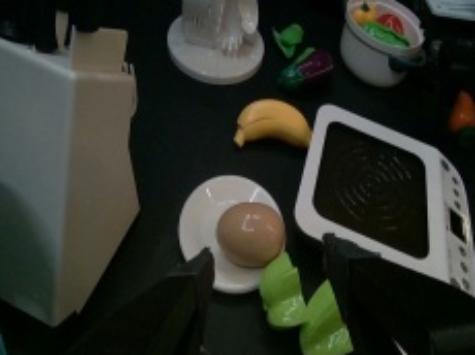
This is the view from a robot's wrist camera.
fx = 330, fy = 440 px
Question: hey which is further back, the egg at pixel (250, 234) or the banana at pixel (273, 124)
Answer: the banana

Question: How far does the camera sit from the utensil holder at pixel (213, 21)?
Answer: 375mm

Question: teleop here, will the egg at pixel (250, 234) fit between the pads at 80mm open?
Answer: yes

